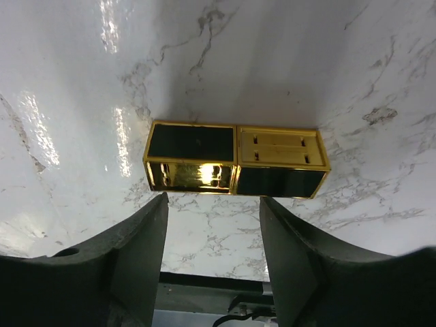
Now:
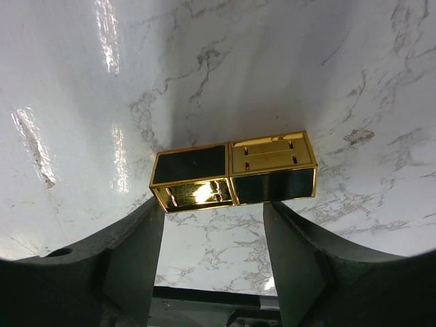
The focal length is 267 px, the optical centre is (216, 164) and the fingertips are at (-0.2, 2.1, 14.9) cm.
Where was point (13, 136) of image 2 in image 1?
out of view
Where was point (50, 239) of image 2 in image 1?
[46, 224]
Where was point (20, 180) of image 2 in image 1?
[8, 162]
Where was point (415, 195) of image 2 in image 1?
[435, 181]
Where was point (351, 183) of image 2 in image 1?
[367, 168]
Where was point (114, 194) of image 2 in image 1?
[110, 178]
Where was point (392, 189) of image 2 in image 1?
[411, 174]
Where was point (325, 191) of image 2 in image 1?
[337, 177]
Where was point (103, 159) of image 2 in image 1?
[95, 140]
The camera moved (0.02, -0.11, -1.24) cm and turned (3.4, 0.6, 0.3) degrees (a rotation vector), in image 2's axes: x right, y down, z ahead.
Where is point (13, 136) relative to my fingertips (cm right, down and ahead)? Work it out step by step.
In image 1: out of view, so can't triangulate
Estimated depth ≈ 13.0 cm
Right of the camera = (x − centre x) × depth / focal length = (13 − 216) × 13.0 / 267 = -9.9 cm
Down from the camera = (y − centre y) × depth / focal length = (136 − 164) × 13.0 / 267 = -1.4 cm
From the fingertips = (right, down, depth) − fingertips = (-9.9, -1.4, 13.0) − (-0.2, 2.1, 14.9) = (-9.7, -3.5, -1.9) cm
Between the fingers? no
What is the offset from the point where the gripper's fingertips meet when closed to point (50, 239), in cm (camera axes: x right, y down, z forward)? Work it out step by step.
In image 1: (46, 224)
Lens distortion: small
With the camera's turn undone = (46, 224) rotated by (-3.4, -0.6, -0.3) degrees = (40, 242)
Shift in x = 40 − 50 = -10 px
Pixels from centre = 40 − 216 = -176 px
Depth = (focal length × move right − pixels from centre × move ahead) / shift = (267 × 0.02 − (-176) × (-1.24)) / (-10) = (5.34 − 218.24) / (-10) = -212.9 / (-10) = 21.3 cm
Right of the camera ≈ -13.4 cm
Down from the camera ≈ 6.1 cm
From the fingertips = (right, down, depth) − fingertips = (-13.4, 6.1, 21.3) − (-0.2, 2.1, 14.9) = (-13.2, 4.0, 6.4) cm
Between the fingers? no
